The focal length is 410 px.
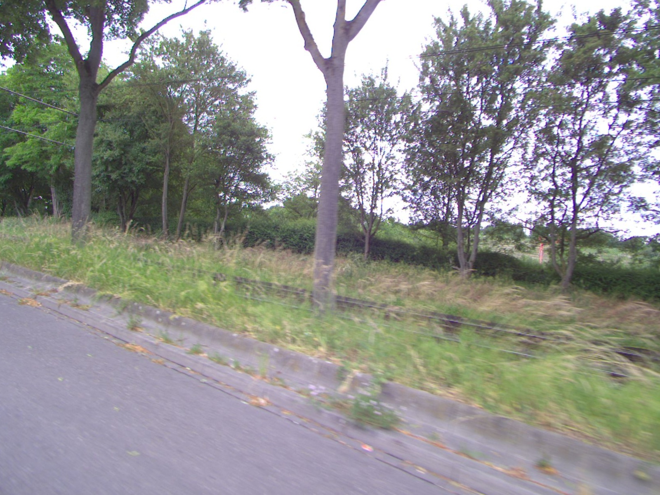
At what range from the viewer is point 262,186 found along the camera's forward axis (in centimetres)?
2722

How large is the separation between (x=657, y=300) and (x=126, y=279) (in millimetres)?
18904

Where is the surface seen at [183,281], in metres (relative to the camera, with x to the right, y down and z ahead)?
(-2.24, 0.51, 6.22)

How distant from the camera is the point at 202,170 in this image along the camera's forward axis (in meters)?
23.9

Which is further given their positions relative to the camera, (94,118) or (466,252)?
(466,252)

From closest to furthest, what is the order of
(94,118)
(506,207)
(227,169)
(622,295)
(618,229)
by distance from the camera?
(94,118) < (622,295) < (618,229) < (506,207) < (227,169)

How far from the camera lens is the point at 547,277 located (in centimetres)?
1904

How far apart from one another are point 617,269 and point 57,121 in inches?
1387

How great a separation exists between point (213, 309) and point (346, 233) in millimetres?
18063

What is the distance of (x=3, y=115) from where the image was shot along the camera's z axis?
36899 mm

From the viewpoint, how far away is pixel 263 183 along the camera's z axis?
2535 cm

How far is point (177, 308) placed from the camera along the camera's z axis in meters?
6.46

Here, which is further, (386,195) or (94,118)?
(386,195)

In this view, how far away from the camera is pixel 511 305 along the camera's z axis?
15.5m

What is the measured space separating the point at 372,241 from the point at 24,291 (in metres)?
17.2

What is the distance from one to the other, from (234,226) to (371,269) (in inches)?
445

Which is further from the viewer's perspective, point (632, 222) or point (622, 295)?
point (632, 222)

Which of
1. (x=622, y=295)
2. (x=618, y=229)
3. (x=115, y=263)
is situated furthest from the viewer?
(x=618, y=229)

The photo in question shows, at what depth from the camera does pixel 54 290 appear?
8.04m

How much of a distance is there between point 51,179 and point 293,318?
40.7 metres

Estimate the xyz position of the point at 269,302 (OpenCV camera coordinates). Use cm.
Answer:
(-99, 88, 671)

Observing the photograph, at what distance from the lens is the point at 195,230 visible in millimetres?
27885

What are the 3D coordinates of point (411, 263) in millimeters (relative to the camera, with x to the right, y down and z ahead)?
(4354, 842, 21726)
